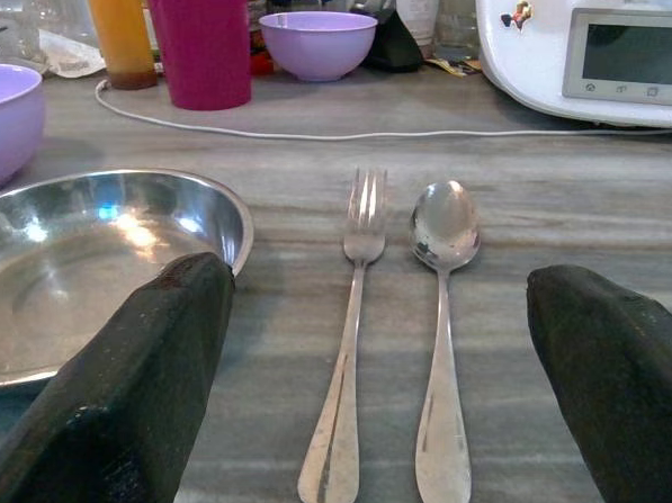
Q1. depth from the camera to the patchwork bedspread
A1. Patchwork bedspread not found.

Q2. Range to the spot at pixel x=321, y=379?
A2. 183 millimetres.

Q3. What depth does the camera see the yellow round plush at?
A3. Not in frame.

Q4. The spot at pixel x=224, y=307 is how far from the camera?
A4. 97 millimetres.

